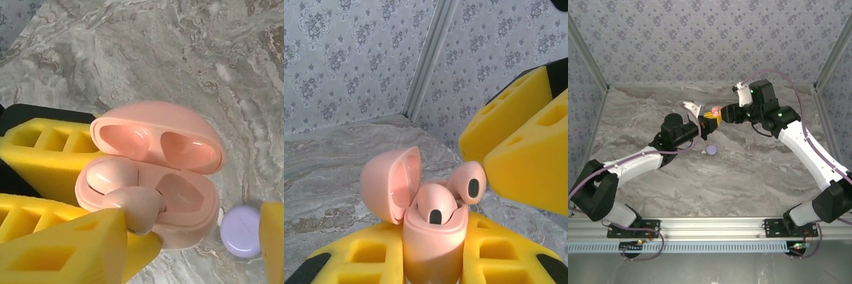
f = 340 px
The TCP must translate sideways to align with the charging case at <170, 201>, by 0.3 inches to the left.
